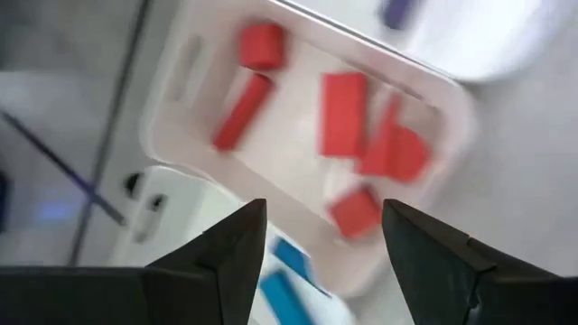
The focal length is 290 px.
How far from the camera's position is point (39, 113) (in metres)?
1.910

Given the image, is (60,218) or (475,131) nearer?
(475,131)

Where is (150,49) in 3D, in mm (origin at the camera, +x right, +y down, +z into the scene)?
(-704, -578, 1446)

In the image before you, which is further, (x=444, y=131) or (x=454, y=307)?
(x=444, y=131)

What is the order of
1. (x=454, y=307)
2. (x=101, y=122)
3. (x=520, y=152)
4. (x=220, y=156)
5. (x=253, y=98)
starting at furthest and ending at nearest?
(x=101, y=122) > (x=220, y=156) > (x=253, y=98) > (x=520, y=152) > (x=454, y=307)

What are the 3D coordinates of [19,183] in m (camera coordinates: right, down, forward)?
(-1.984, 0.135, 2.108)

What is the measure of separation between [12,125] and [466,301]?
2867 millimetres

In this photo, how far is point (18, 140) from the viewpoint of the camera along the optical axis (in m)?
2.051

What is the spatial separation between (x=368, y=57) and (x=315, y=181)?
0.116 metres

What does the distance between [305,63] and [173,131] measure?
4.92 inches

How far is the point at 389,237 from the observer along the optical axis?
0.338ft

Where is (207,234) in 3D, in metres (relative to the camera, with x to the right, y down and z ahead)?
(-0.022, 0.018, 0.078)

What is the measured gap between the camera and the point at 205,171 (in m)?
0.240

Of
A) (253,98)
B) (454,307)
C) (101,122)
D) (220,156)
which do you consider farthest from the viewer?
(101,122)

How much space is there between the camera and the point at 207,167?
248 mm

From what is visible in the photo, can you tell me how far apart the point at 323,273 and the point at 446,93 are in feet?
0.437

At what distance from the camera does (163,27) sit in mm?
1398

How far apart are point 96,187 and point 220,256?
2045 millimetres

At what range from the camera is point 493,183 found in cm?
20.4

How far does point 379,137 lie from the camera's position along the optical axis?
0.667 ft

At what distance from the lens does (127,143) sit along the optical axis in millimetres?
1591

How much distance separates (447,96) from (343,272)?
13.1 cm

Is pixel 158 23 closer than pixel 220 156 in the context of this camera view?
No
